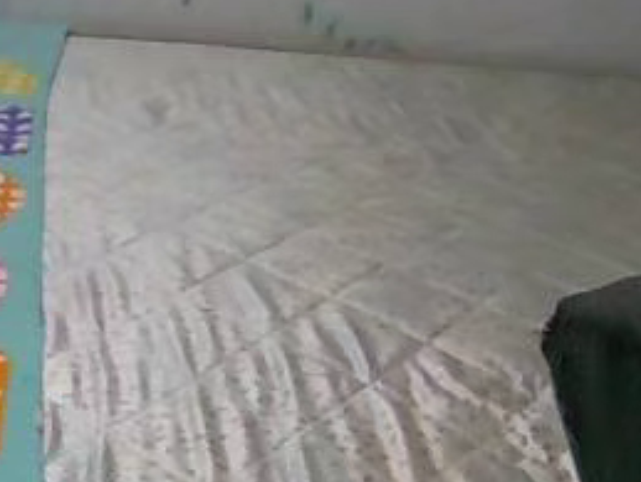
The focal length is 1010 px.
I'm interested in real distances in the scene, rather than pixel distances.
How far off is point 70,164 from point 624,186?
0.633m

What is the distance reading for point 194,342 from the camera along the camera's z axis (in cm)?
78.6

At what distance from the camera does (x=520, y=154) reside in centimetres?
126.8

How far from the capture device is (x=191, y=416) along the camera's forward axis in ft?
2.313

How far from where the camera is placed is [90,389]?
0.708m

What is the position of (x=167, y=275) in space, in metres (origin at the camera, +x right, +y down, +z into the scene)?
(-0.133, 0.030, 0.865)

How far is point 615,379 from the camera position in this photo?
9.7 cm

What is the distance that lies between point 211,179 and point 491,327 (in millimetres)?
335

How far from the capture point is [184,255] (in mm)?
901

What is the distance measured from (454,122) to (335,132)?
183 mm

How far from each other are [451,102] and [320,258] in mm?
529

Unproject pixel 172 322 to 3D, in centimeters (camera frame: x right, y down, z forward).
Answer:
(-12.0, 6.6, 80.5)

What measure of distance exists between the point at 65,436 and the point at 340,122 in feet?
2.271

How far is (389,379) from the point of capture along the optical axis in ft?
2.594

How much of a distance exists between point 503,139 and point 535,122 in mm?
98

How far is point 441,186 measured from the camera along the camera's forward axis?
1134 millimetres

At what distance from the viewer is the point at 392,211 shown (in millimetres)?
1059

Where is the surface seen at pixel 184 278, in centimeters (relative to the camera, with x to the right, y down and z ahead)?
(-11.8, 3.2, 86.6)
